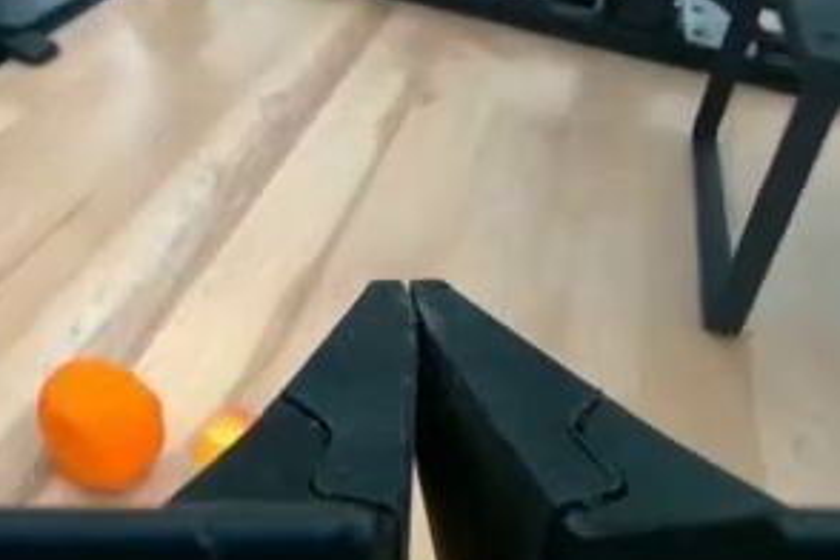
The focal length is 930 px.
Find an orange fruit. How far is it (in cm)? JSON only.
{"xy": [95, 407], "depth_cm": 29.1}
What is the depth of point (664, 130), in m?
0.59
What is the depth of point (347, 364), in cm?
8.0
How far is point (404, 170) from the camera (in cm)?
50.2
